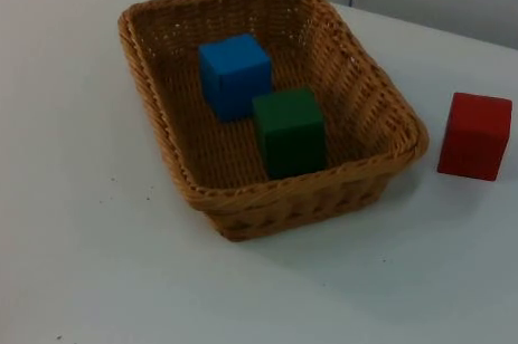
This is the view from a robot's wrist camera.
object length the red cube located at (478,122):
67 millimeters.
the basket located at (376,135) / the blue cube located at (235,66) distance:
134 millimeters.
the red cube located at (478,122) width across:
48 millimeters.
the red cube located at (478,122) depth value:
548 millimeters.
